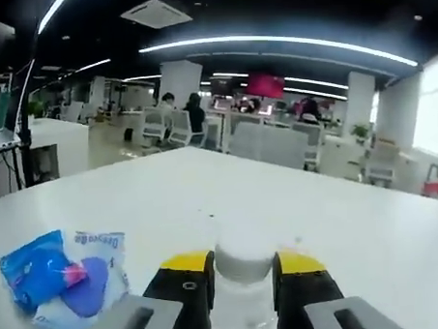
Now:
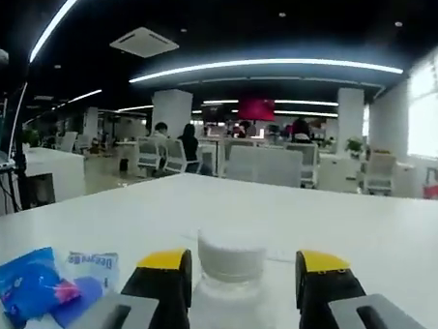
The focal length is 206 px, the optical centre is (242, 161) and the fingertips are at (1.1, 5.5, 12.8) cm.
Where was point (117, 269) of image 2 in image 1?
[123, 248]
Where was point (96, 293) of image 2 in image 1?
[103, 274]
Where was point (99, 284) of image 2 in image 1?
[105, 264]
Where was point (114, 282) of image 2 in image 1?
[120, 261]
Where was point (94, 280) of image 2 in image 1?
[100, 260]
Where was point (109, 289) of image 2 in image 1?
[115, 269]
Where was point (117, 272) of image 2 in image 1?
[123, 251]
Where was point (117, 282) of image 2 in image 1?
[123, 261]
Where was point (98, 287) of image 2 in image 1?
[104, 268]
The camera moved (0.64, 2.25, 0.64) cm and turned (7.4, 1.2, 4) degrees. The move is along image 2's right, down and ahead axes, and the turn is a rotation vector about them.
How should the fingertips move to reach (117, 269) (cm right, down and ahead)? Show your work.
Same point in image 1: (123, 248)
Lens distortion: too large to triangulate
Depth by eye ≈ 24.3 cm
Right of the camera ≈ -19.4 cm
Down from the camera ≈ 16.8 cm
Offset = (right, down, depth) - fingertips = (-19.4, 16.8, 24.3) - (1.1, 5.5, 12.8) = (-20.5, 11.3, 11.5) cm
If I closed now, would that point be between the fingertips? no
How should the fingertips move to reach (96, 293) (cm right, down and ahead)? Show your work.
Same point in image 1: (103, 274)
Lens distortion: too large to triangulate
Depth by eye ≈ 18.0 cm
Right of the camera ≈ -19.7 cm
Down from the camera ≈ 17.9 cm
Offset = (right, down, depth) - fingertips = (-19.7, 17.9, 18.0) - (1.1, 5.5, 12.8) = (-20.8, 12.4, 5.2) cm
If I closed now, would that point be between the fingertips? no
